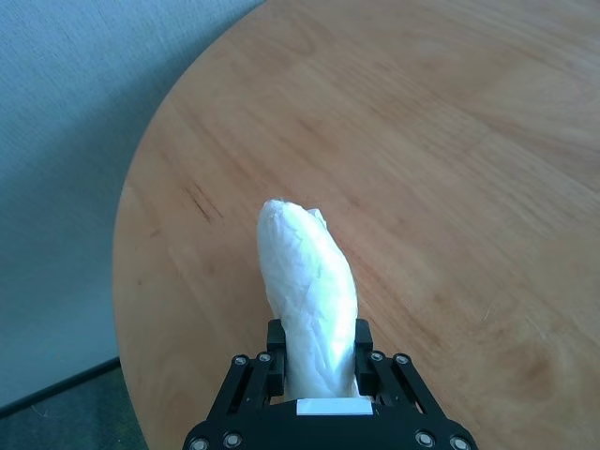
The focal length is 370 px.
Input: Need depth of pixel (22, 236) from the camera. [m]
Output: Roughly 0.536 meters
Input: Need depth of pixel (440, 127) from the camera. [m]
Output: Roughly 0.264 meters
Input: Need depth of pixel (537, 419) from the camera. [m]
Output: Roughly 0.167 meters
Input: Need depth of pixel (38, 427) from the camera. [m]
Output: Roughly 0.963 meters
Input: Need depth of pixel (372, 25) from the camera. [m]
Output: Roughly 0.338 meters
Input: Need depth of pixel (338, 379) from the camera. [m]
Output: Roughly 0.145 meters
